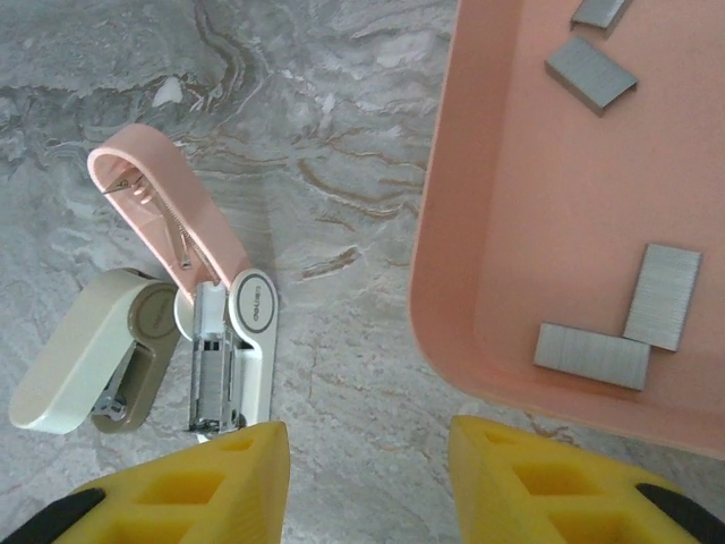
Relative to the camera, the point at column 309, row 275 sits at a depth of 16.7 centimetres.
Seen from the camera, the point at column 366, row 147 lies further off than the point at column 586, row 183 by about 3.9 centimetres.
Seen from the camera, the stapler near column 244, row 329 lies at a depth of 14.8 centimetres.
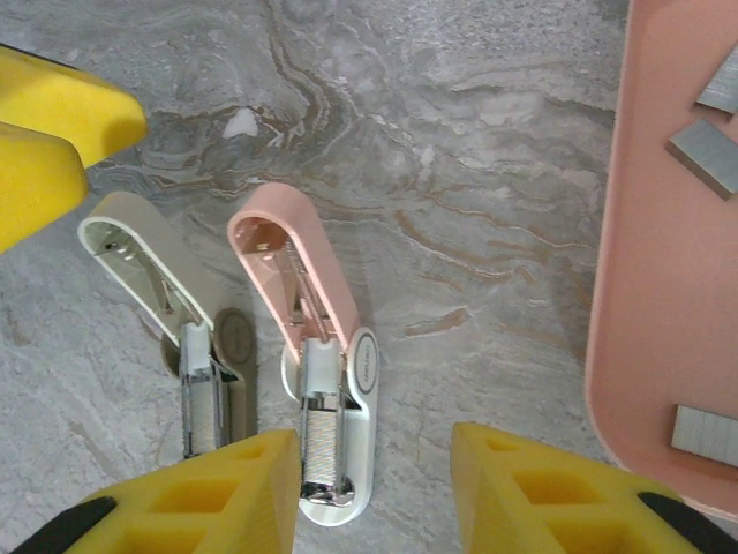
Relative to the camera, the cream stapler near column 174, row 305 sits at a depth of 17.4 centimetres.
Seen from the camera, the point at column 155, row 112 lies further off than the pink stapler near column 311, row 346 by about 10.5 centimetres.
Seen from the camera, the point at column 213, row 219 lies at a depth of 21.9 centimetres.
